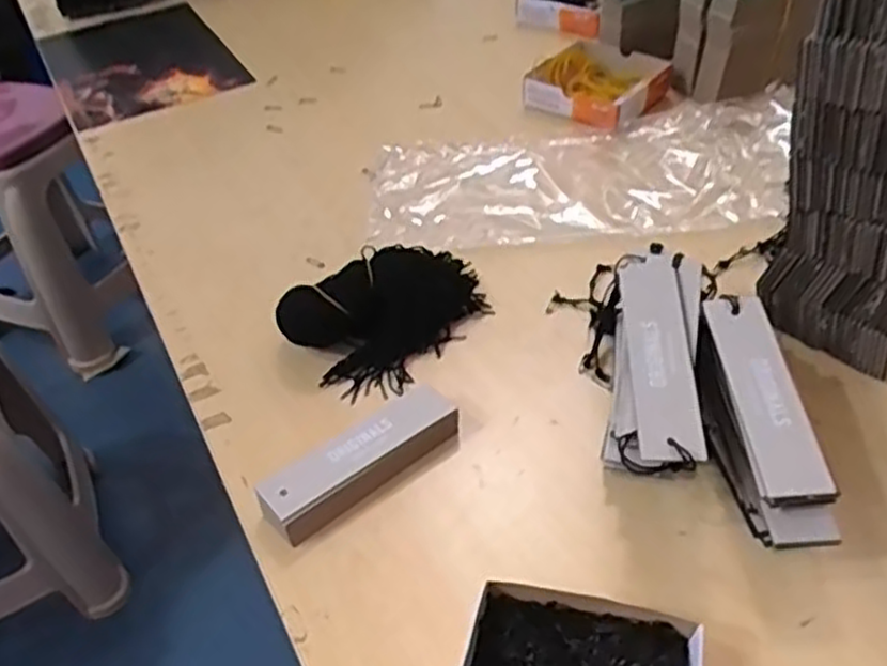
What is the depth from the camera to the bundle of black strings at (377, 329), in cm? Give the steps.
Edge pixels: (297, 346), (469, 264)
Physical span across the view ≈ 13.3 cm
Apparent span = √((469 - 297)² + (346 - 264)²) = 191 px
Focal length ≈ 790 px
Depth = focal length × physical span / apparent span = 790 × 13.3 / 191 = 55.0 cm
